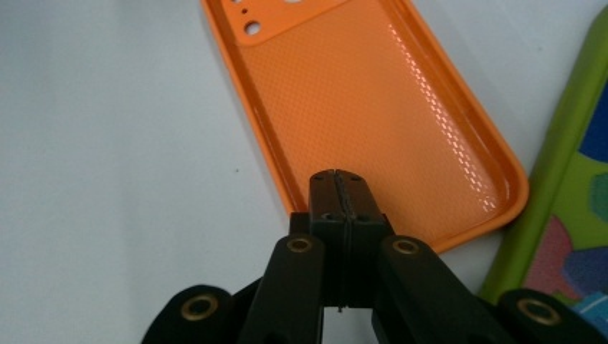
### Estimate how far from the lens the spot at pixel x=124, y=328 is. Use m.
roughly 0.12 metres

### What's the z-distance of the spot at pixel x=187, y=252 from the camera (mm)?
roughly 119 millimetres

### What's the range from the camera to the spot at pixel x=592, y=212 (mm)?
roughly 91 millimetres

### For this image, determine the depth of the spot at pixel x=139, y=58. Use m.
roughly 0.15 metres

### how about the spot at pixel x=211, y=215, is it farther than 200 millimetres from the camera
nope

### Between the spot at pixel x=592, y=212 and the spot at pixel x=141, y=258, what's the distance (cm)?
roughly 15 centimetres

